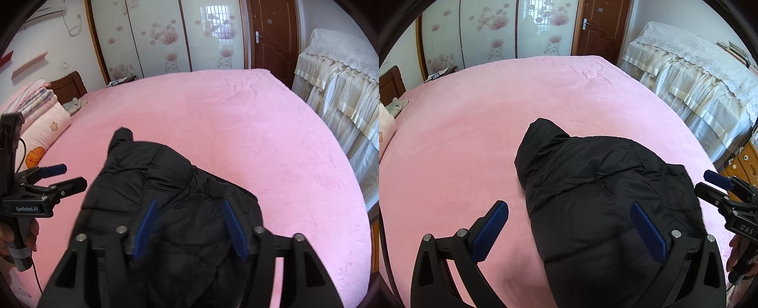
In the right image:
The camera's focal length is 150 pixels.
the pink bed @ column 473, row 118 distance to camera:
37.2 centimeters
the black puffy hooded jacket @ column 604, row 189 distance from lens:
18.5 centimeters
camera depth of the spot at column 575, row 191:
18.4 centimeters
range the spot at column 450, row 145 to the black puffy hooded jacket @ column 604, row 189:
38.9 centimeters
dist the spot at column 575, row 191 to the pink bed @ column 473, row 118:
39.7 centimeters
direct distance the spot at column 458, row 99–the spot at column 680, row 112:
145.7 centimeters
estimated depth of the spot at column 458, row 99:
45.1 centimeters
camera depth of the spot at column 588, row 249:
14.1 centimeters
